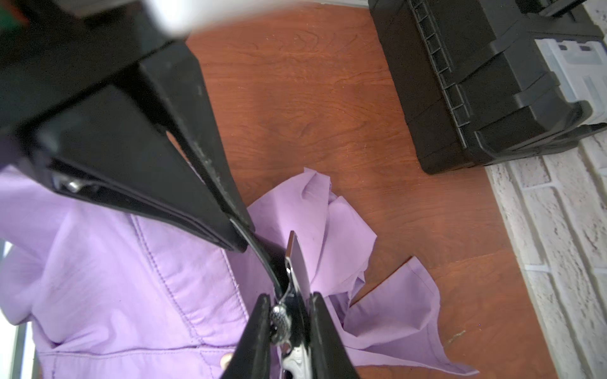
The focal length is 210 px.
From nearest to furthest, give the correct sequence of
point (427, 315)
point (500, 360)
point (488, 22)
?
point (488, 22) → point (427, 315) → point (500, 360)

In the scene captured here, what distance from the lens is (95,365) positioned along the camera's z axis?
0.458 ft

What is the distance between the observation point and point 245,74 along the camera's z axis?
0.36 m

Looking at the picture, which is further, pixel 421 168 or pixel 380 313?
pixel 421 168

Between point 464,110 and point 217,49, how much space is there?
386 mm

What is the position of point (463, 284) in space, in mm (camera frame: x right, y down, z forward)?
(287, 154, 356)

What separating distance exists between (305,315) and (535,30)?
379 millimetres

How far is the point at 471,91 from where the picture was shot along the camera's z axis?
10.89 inches

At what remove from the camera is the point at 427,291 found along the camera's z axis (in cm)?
32.4

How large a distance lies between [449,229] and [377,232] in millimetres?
146

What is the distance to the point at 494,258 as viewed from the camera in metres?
0.38

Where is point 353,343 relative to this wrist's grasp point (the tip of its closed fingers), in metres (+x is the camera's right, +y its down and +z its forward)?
(0.074, 0.139, 0.180)

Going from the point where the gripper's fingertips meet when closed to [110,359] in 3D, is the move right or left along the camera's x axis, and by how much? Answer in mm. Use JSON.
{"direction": "left", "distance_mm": 125}

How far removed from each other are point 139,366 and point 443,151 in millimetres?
427

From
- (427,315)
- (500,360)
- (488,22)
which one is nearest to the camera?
(488,22)

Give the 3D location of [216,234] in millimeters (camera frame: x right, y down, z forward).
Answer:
(-32, 19, 89)

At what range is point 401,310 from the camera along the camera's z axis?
1.025 feet

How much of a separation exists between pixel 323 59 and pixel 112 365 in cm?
45.9

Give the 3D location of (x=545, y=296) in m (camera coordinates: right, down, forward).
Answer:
(0.459, 0.187, 0.387)

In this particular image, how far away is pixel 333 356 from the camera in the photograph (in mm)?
61

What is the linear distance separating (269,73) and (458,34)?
273 mm

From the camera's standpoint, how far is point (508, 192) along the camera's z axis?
0.42 metres

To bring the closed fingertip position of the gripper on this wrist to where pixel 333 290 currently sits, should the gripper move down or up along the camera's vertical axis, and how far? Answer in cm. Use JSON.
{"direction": "down", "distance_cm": 7.6}

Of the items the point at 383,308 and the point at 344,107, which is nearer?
the point at 383,308

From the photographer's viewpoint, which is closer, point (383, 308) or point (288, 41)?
point (383, 308)

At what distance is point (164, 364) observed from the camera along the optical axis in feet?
0.46

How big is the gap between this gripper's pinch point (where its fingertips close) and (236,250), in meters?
0.04
